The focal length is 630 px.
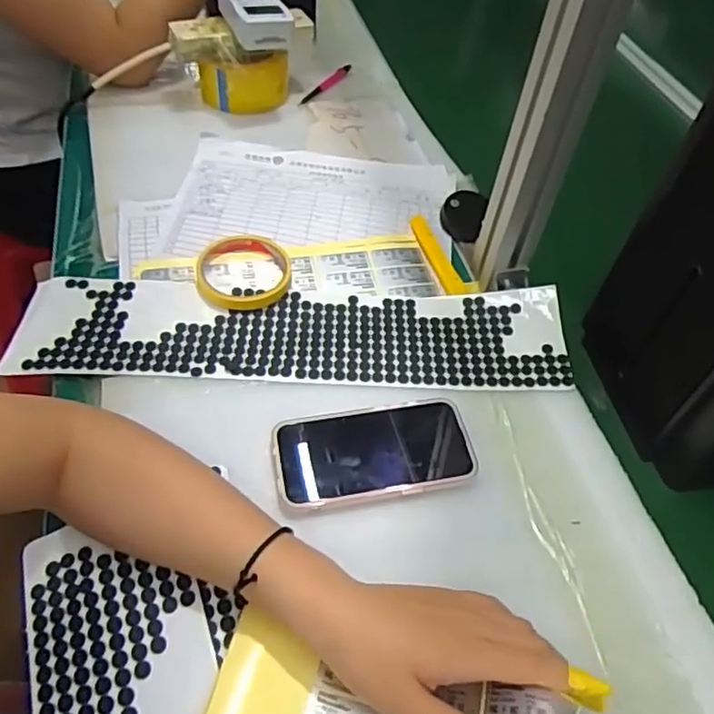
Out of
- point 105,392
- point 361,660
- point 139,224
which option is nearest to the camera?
point 361,660

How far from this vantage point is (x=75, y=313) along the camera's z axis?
562mm

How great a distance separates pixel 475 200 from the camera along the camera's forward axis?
0.673 meters

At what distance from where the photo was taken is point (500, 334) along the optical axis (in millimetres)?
575

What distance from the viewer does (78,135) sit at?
0.752 meters

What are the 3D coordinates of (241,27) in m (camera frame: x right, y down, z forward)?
(-0.131, -0.372, 0.711)

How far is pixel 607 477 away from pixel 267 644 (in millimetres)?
277

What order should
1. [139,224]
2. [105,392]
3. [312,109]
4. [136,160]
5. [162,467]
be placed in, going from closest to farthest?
[162,467] → [105,392] → [139,224] → [136,160] → [312,109]

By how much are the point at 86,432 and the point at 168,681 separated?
16.3 cm

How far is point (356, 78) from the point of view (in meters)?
0.863

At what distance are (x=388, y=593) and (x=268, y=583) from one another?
7.3cm

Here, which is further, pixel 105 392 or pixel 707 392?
pixel 105 392

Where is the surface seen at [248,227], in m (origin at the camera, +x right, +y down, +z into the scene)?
(-0.111, -0.133, 0.646)

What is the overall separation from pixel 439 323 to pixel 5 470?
367mm

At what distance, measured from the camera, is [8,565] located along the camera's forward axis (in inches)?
35.35

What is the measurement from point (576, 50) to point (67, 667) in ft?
1.749

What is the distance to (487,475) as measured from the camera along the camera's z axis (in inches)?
18.76

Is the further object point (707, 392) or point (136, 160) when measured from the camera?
point (136, 160)

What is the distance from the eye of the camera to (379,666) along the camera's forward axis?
345mm

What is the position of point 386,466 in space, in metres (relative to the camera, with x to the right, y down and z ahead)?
(0.022, 0.083, 0.475)

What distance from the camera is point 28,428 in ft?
1.342

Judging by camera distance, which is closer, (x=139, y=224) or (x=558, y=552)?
(x=558, y=552)

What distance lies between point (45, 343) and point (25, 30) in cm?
45.5
